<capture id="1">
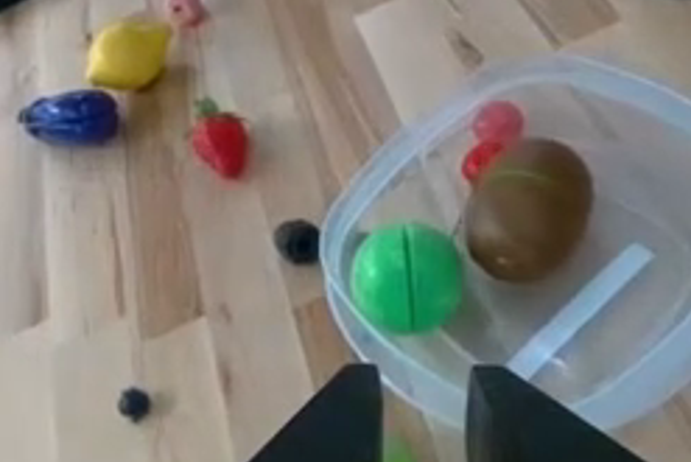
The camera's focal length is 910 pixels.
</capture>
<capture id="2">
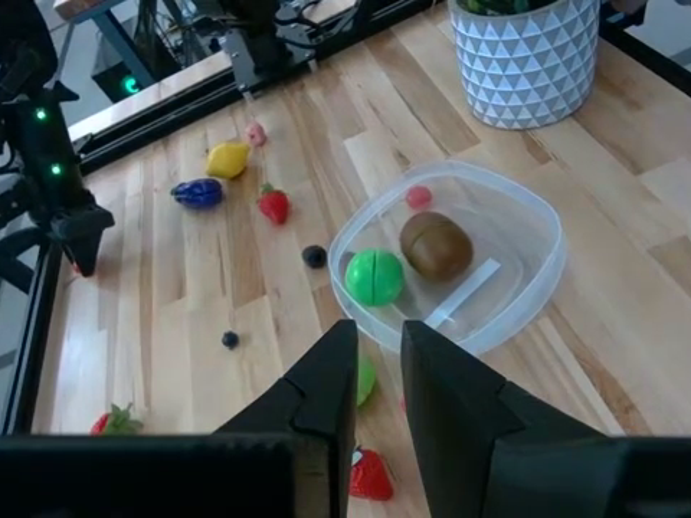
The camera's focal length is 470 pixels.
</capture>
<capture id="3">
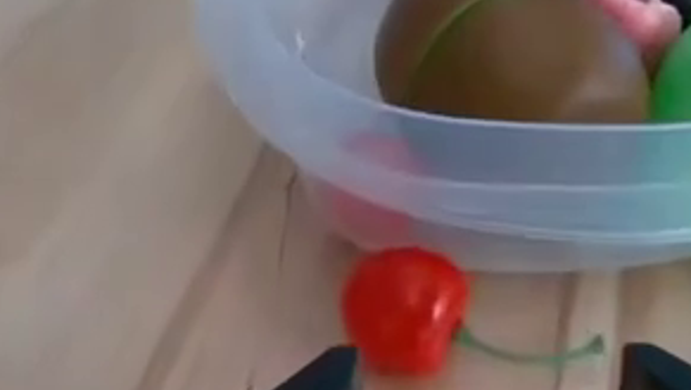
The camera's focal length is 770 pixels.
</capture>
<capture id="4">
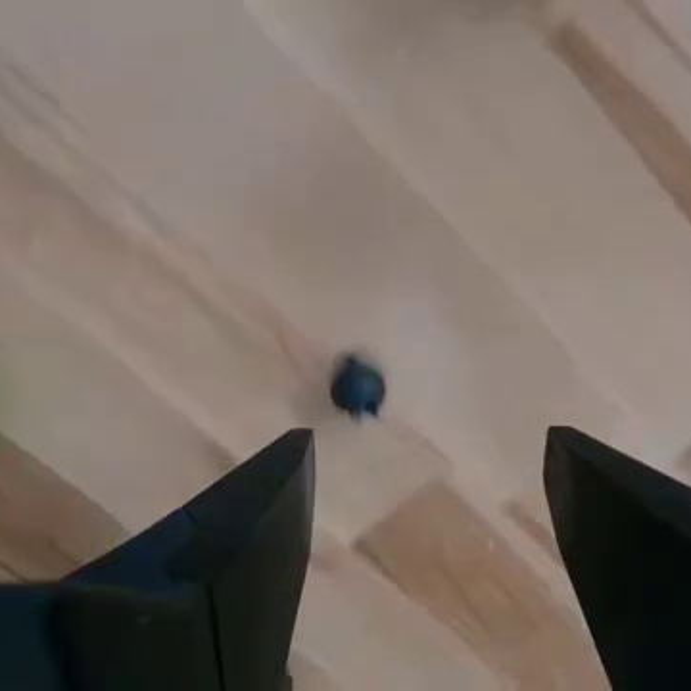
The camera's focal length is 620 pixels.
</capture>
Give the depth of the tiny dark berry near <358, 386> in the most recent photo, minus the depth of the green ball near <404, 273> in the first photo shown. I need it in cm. -20.7 centimetres
